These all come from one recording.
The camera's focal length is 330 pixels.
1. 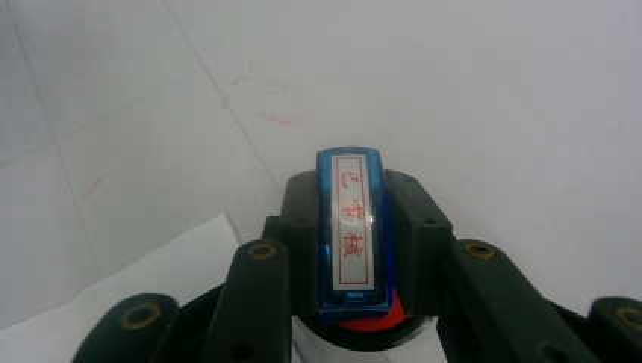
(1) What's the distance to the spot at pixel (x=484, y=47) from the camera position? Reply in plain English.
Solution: The spot at pixel (x=484, y=47) appears at a camera distance of 19.1 cm.
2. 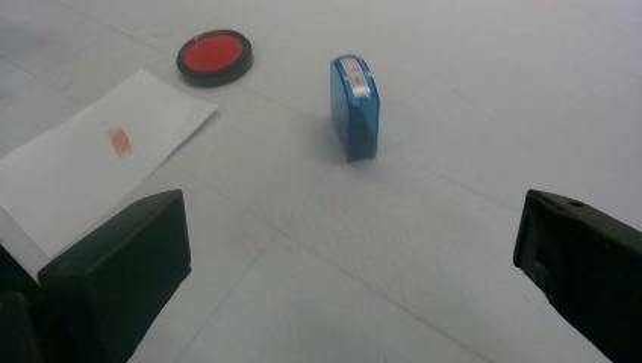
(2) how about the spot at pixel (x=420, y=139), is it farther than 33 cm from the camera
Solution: Nope
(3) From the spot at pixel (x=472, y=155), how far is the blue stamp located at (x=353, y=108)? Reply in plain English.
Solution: The straight-line distance between the spot at pixel (x=472, y=155) and the blue stamp located at (x=353, y=108) is 9.8 cm.
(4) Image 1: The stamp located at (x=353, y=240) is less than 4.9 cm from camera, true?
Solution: Nope
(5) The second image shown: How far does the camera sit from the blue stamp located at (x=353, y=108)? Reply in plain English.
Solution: Seen from the camera, the blue stamp located at (x=353, y=108) lies at a depth of 19.6 cm.
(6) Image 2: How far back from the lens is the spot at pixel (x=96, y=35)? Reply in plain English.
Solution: The spot at pixel (x=96, y=35) has a depth from the camera of 35.1 cm.
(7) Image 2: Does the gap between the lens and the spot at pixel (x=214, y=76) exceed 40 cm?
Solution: Nope
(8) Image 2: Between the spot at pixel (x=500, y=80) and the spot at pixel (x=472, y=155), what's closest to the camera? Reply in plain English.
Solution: Of the spot at pixel (x=500, y=80) and the spot at pixel (x=472, y=155), the lower depth value goes to the spot at pixel (x=472, y=155).
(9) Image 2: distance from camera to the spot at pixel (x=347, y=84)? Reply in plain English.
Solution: The estimated depth of the spot at pixel (x=347, y=84) from the camera is 20.0 cm.
